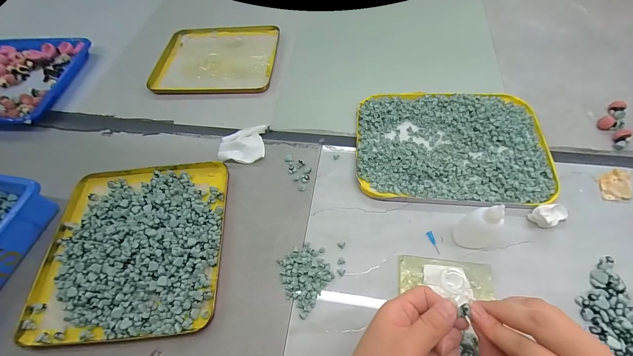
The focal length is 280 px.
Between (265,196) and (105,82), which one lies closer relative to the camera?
(265,196)

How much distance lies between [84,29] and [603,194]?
1267 millimetres

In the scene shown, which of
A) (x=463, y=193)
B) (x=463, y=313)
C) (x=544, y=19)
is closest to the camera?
(x=463, y=313)

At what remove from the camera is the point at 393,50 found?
22.87 inches

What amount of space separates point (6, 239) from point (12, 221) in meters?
0.029

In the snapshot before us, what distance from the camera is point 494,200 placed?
37.8 cm

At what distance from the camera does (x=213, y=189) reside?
429 mm

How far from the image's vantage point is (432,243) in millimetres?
370

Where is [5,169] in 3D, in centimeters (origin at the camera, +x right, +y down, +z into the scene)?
(-64.7, -1.7, 59.1)

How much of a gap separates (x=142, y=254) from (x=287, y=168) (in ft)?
0.744

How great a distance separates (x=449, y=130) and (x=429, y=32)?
25.2cm

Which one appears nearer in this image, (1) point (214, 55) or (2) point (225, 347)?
(2) point (225, 347)

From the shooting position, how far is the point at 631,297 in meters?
0.317

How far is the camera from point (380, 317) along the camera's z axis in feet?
0.781

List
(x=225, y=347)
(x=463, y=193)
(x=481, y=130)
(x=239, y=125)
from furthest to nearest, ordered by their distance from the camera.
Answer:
(x=239, y=125) > (x=481, y=130) > (x=463, y=193) > (x=225, y=347)

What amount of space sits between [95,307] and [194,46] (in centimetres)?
52.5

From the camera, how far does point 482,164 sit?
412 millimetres

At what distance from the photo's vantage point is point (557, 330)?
18.6 centimetres

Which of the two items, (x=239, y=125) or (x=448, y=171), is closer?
(x=448, y=171)

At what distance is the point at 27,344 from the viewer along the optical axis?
344mm

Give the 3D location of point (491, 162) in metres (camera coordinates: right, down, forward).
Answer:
(0.252, -0.023, 0.410)

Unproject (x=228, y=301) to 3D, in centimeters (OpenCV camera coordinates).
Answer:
(-10.8, 15.2, 34.9)

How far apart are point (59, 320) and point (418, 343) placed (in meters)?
0.430
